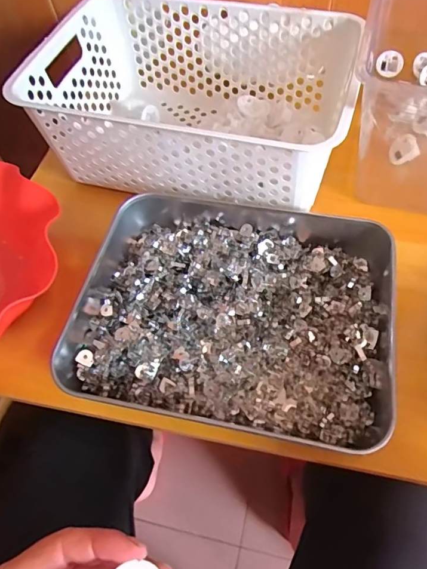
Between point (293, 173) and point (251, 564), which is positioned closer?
point (293, 173)

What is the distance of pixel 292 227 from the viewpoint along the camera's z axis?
1.275 feet

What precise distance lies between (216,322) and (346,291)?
4.67 inches

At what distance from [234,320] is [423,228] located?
0.230 meters

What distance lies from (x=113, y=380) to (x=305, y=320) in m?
0.167

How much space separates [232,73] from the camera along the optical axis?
0.496 m

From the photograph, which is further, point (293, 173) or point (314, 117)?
point (314, 117)

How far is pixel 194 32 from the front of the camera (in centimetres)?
47.3

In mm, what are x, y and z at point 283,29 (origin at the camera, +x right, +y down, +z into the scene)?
(75, -272, 439)

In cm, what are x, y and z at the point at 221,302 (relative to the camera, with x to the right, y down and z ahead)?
(0.7, 1.6, 36.4)

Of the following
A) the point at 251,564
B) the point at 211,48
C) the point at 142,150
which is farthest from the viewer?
the point at 251,564

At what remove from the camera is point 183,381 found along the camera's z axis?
334mm

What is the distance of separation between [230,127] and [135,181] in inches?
4.82

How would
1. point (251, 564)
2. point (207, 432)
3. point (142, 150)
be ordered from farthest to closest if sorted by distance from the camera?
point (251, 564)
point (142, 150)
point (207, 432)

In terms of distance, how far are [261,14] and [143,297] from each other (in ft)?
1.057

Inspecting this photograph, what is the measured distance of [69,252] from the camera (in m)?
0.424

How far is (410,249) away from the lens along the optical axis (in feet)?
1.331

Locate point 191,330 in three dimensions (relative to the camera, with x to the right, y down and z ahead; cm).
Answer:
(-1.9, 4.0, 35.9)

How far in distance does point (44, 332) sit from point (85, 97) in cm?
27.8

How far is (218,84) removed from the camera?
50.9 centimetres

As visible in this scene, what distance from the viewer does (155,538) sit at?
0.717 metres

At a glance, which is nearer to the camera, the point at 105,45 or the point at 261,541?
the point at 105,45

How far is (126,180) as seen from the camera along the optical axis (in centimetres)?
43.7
